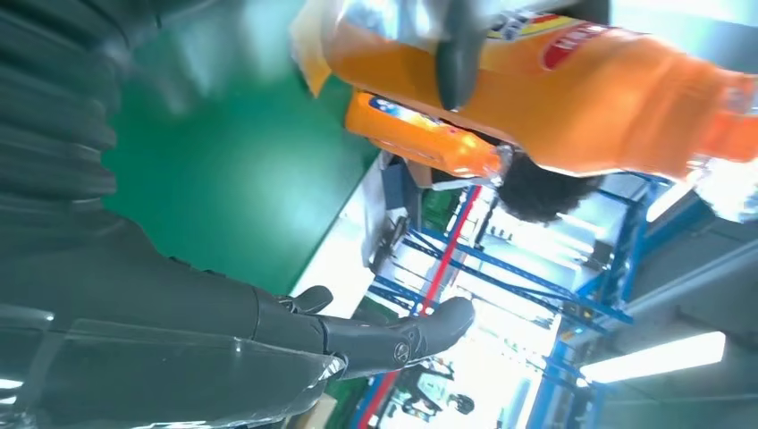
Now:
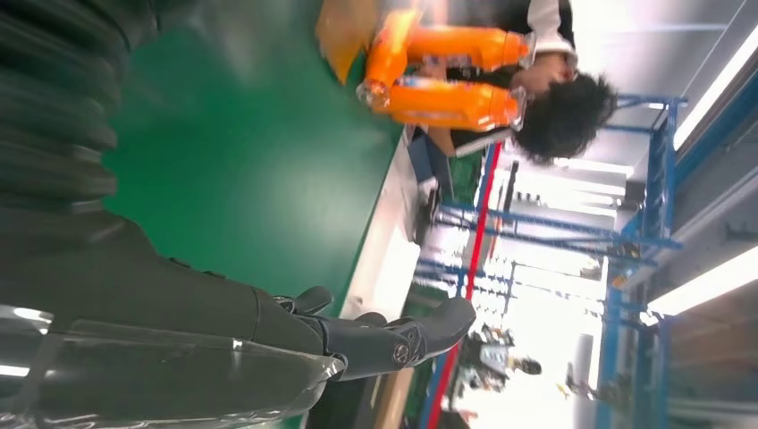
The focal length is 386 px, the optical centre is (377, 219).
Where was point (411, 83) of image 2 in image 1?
[393, 111]
